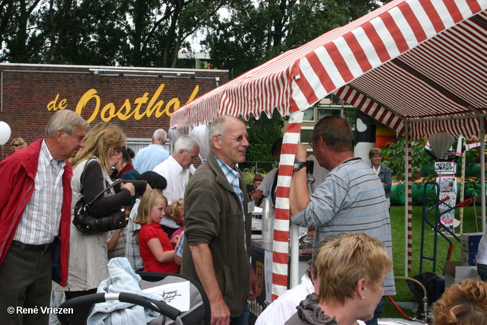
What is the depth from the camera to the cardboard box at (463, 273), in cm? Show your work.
Edge pixels: (444, 277), (479, 277)
Real size parallel to the image plane: about 33.1 cm
Apparent size = 479 - 444 = 35 px
Focal length: about 490 px
Depth = focal length * real size / apparent size = 490 * 33.1 / 35 = 463.4 cm
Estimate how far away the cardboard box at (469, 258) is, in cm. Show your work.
Edge pixels: (460, 258), (476, 258)
Real size parallel to the image plane: about 16.5 cm
Apparent size = 476 - 460 = 16 px
Depth = focal length * real size / apparent size = 490 * 16.5 / 16 = 505.3 cm
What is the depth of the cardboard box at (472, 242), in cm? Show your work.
Edge pixels: (460, 236), (482, 236)
Real size parallel to the image plane: about 24.0 cm
Apparent size = 482 - 460 = 22 px
Depth = focal length * real size / apparent size = 490 * 24.0 / 22 = 534.5 cm
